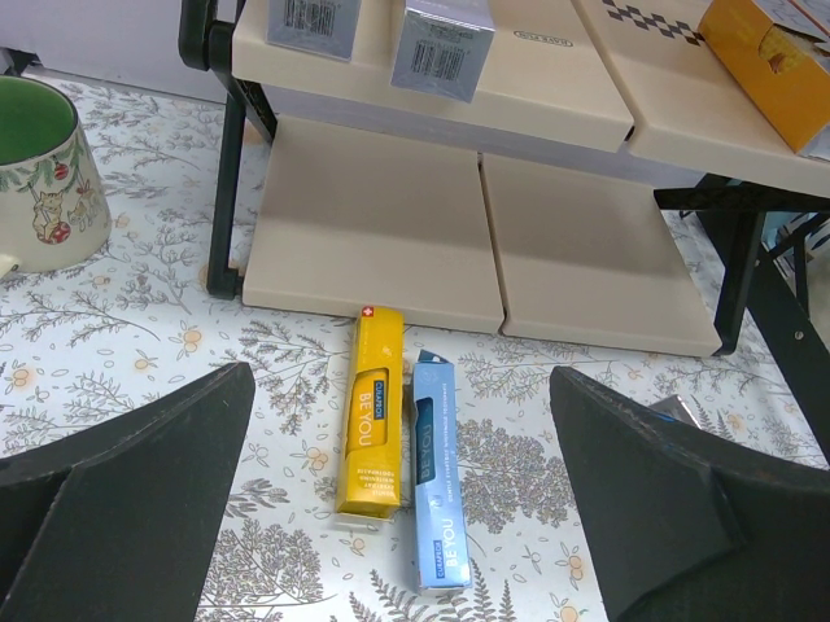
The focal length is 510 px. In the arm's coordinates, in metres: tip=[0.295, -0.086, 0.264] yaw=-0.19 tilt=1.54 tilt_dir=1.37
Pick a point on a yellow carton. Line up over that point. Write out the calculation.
Yellow carton: pixel (370, 450)
Spot straight below the gripper: (308, 560)
Offset right in the picture ≈ 0.030 m
Offset up in the picture ≈ 0.065 m
Picture right, in the arm's axes = (cos(yaw), sin(yaw)) = (cos(-0.19), sin(-0.19)) = (0.982, -0.189)
Picture up, in the arm's axes = (-sin(yaw), cos(yaw)) = (0.189, 0.982)
Move = offset right × picture right + offset up × picture up = 0.030 × (0.982, -0.189) + 0.065 × (0.189, 0.982) = (0.042, 0.058) m
Goal = tip + move = (0.295, -0.086) + (0.042, 0.058) = (0.337, -0.028) m
Length of the move = √(0.042² + 0.058²) = 0.072 m
Already lined up (within 0.02 m)? 0.072 ≥ 0.02, so no
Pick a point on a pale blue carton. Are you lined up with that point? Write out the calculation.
Pale blue carton: pixel (438, 508)
Spot straight below the gripper: (308, 560)
Offset right in the picture ≈ 0.078 m
Offset up in the picture ≈ 0.028 m
Picture right, in the arm's axes = (cos(yaw), sin(yaw)) = (cos(-0.19), sin(-0.19)) = (0.982, -0.189)
Picture up, in the arm's axes = (-sin(yaw), cos(yaw)) = (0.189, 0.982)
Move = offset right × picture right + offset up × picture up = 0.078 × (0.982, -0.189) + 0.028 × (0.189, 0.982) = (0.082, 0.013) m
Goal = tip + move = (0.295, -0.086) + (0.082, 0.013) = (0.377, -0.073) m
Length of the move = √(0.082² + 0.013²) = 0.083 m
Lined up (within 0.02 m)? 0.083 ≥ 0.02, so no
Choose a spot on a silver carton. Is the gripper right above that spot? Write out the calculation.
Silver carton: pixel (445, 42)
Spot straight below the gripper: (308, 560)
Offset right in the picture ≈ 0.013 m
Offset up in the picture ≈ 0.169 m
Picture right, in the arm's axes = (cos(yaw), sin(yaw)) = (cos(-0.19), sin(-0.19)) = (0.982, -0.189)
Picture up, in the arm's axes = (-sin(yaw), cos(yaw)) = (0.189, 0.982)
Move = offset right × picture right + offset up × picture up = 0.013 × (0.982, -0.189) + 0.169 × (0.189, 0.982) = (0.045, 0.164) m
Goal = tip + move = (0.295, -0.086) + (0.045, 0.164) = (0.340, 0.078) m
Length of the move = √(0.045² + 0.164²) = 0.170 m
Lined up (within 0.02 m)? 0.170 ≥ 0.02, so no
